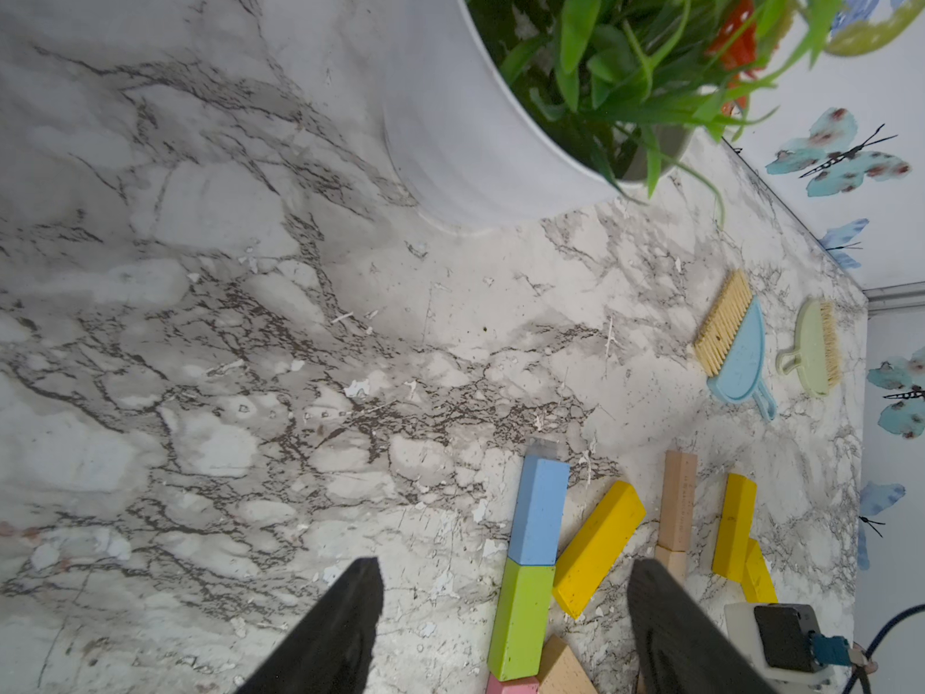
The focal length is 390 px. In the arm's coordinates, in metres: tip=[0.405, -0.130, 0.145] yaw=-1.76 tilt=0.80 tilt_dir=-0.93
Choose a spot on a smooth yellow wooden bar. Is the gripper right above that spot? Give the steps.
Smooth yellow wooden bar: at (595, 547)
Going straight down, the gripper lands at: (360, 477)
Offset right in the picture ≈ 0.155 m
Offset up in the picture ≈ -0.060 m
Picture right, in the arm's axes = (cos(yaw), sin(yaw)) = (cos(-1.76), sin(-1.76)) = (-0.188, -0.982)
Picture up, in the arm's axes = (-sin(yaw), cos(yaw)) = (0.982, -0.188)
Move = offset right × picture right + offset up × picture up = 0.155 × (-0.188, -0.982) + (-0.060) × (0.982, -0.188) = (-0.088, -0.141) m
New position = tip + move = (0.405, -0.130) + (-0.088, -0.141) = (0.317, -0.271) m
Length of the move = √((-0.088)² + (-0.141)²) = 0.166 m
Lined up (within 0.02 m)? 0.166 ≥ 0.02, so no
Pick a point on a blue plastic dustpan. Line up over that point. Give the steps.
Blue plastic dustpan: at (737, 384)
Going straight down, the gripper lands at: (360, 477)
Offset right in the picture ≈ 0.376 m
Offset up in the picture ≈ 0.047 m
Picture right, in the arm's axes = (cos(yaw), sin(yaw)) = (cos(-1.76), sin(-1.76)) = (-0.188, -0.982)
Picture up, in the arm's axes = (-sin(yaw), cos(yaw)) = (0.982, -0.188)
Move = offset right × picture right + offset up × picture up = 0.376 × (-0.188, -0.982) + 0.047 × (0.982, -0.188) = (-0.025, -0.378) m
New position = tip + move = (0.405, -0.130) + (-0.025, -0.378) = (0.380, -0.508) m
Length of the move = √((-0.025)² + (-0.378)²) = 0.379 m
Lined up before the move (within 0.02 m)? 0.379 ≥ 0.02, so no
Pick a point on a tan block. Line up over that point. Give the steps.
Tan block: at (680, 466)
Going straight down, the gripper lands at: (360, 477)
Offset right in the picture ≈ 0.260 m
Offset up in the picture ≈ -0.019 m, after correcting for the viewing angle (in raw pixels, the point is above the landing spot)
Picture right, in the arm's axes = (cos(yaw), sin(yaw)) = (cos(-1.76), sin(-1.76)) = (-0.188, -0.982)
Picture up, in the arm's axes = (-sin(yaw), cos(yaw)) = (0.982, -0.188)
Move = offset right × picture right + offset up × picture up = 0.260 × (-0.188, -0.982) + (-0.019) × (0.982, -0.188) = (-0.068, -0.252) m
New position = tip + move = (0.405, -0.130) + (-0.068, -0.252) = (0.337, -0.382) m
Length of the move = √((-0.068)² + (-0.252)²) = 0.261 m
Lined up before the move (within 0.02 m)? 0.261 ≥ 0.02, so no
